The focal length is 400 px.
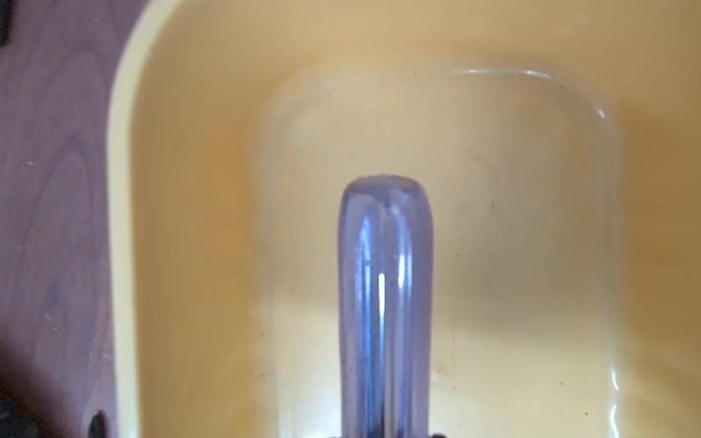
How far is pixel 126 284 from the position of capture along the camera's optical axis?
0.10 meters

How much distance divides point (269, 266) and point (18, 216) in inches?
4.17

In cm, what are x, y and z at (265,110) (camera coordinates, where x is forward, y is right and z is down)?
(14.3, -2.8, -3.5)

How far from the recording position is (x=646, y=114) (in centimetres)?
12.6

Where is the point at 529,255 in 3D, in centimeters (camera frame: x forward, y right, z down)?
(14.3, 6.6, 1.3)

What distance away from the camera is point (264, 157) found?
0.15 meters

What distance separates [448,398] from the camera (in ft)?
0.48

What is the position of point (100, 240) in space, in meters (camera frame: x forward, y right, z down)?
(0.170, -0.098, 0.008)

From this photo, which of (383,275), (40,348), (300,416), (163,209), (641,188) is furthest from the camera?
(40,348)

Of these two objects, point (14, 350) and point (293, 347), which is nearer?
point (293, 347)

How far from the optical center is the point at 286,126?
0.15 m

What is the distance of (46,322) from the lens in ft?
0.57

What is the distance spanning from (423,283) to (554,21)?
9.2 cm

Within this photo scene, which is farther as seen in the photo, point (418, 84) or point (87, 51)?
point (87, 51)

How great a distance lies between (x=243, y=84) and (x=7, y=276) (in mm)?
130

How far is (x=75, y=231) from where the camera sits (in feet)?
0.56

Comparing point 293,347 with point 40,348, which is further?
point 40,348

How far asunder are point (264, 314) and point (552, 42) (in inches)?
5.18

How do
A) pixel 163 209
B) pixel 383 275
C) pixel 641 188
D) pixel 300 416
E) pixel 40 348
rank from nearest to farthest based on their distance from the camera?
1. pixel 383 275
2. pixel 163 209
3. pixel 641 188
4. pixel 300 416
5. pixel 40 348

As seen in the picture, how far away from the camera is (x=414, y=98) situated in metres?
0.15

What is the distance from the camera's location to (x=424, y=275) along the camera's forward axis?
0.252 feet

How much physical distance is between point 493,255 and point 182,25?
116mm

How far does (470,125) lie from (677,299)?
0.281 ft
